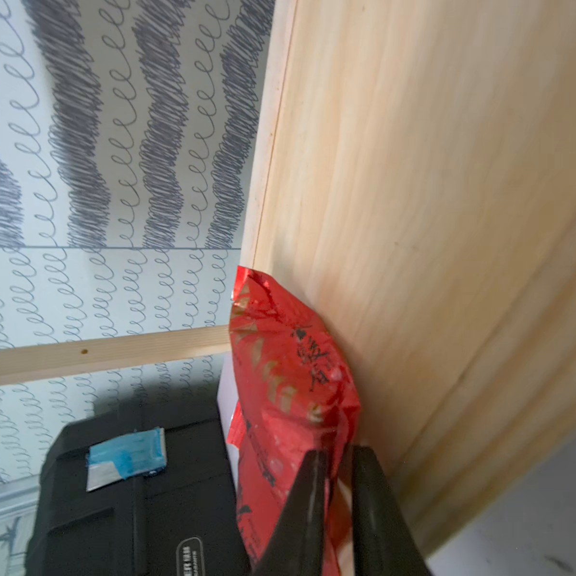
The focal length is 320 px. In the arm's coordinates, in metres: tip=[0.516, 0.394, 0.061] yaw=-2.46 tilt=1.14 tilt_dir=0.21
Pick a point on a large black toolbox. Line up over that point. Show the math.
Large black toolbox: pixel (154, 524)
Going straight down, the gripper lands at: (336, 465)
Error right in the picture ≈ -0.268 m
Error up in the picture ≈ -0.181 m
Picture right, in the arm's axes = (cos(yaw), sin(yaw)) = (cos(-2.46), sin(-2.46)) = (-0.777, -0.630)
Picture up, in the arm's axes = (-sin(yaw), cos(yaw)) = (0.630, -0.777)
Move = error right × picture right + error up × picture up = -0.268 × (-0.777, -0.630) + (-0.181) × (0.630, -0.777) = (0.094, 0.309) m
New position = tip + move = (0.516, 0.394) + (0.094, 0.309) = (0.610, 0.703) m
Length of the move = √(0.094² + 0.309²) = 0.323 m
Lined up before moving (within 0.02 m)? 0.323 ≥ 0.02, so no
